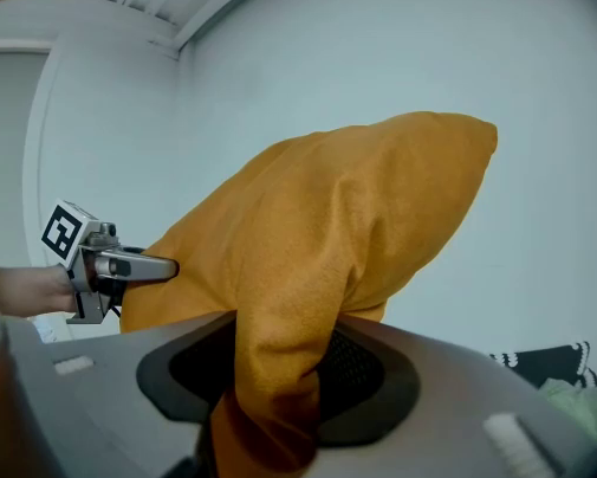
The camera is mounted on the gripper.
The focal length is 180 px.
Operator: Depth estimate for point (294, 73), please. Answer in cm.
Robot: That's 79.1 cm.
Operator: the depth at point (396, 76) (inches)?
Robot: Approximately 23.9 in.
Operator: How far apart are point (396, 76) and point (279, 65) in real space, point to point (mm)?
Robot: They're about 689 mm apart.
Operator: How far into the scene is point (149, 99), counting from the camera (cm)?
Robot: Depth: 83.4 cm.
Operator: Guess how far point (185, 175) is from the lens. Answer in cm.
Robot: Looks like 121.9 cm.
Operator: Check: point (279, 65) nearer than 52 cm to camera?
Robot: no
